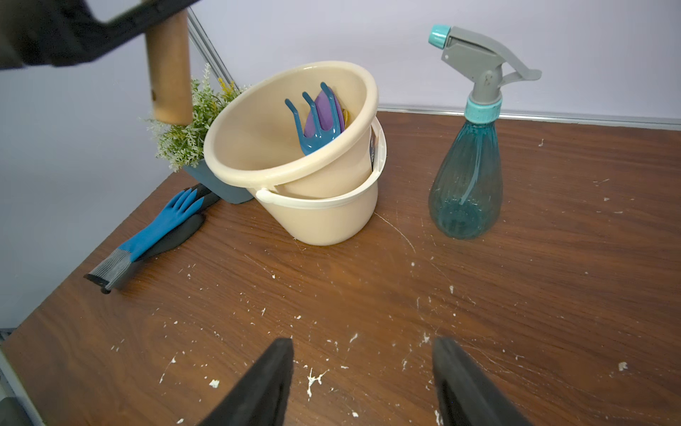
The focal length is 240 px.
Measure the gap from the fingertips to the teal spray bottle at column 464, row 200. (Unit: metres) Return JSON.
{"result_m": 0.244}
